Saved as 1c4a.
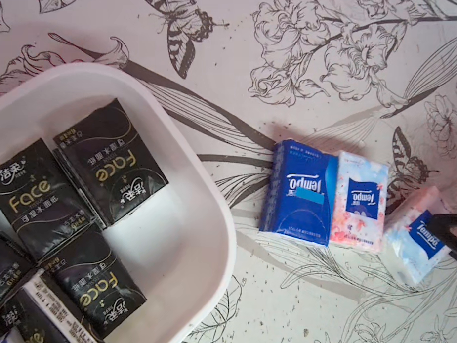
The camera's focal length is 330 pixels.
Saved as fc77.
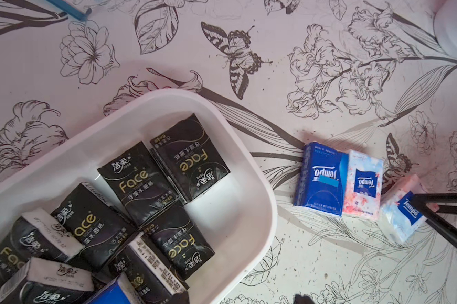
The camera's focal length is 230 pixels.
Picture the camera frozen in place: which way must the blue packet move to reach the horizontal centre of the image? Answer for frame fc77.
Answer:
Left.
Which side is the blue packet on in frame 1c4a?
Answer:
Right.
